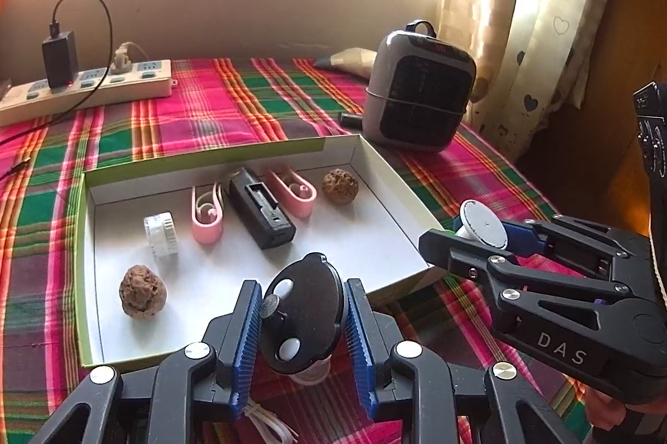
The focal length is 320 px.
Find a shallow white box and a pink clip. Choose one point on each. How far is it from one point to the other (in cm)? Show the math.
Shallow white box: at (368, 239), depth ≈ 24.6 cm
Pink clip: at (296, 197), depth ≈ 24.1 cm
Offset across the image ≈ 6.5 cm
Depth offset = 24.6 - 24.1 = 0.5 cm
Distance = √(offset across the image² + depth offset²) = √(6.5² + 0.5²) = 6.5 cm
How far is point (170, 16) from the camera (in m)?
0.452
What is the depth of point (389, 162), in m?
0.334
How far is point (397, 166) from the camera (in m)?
0.331
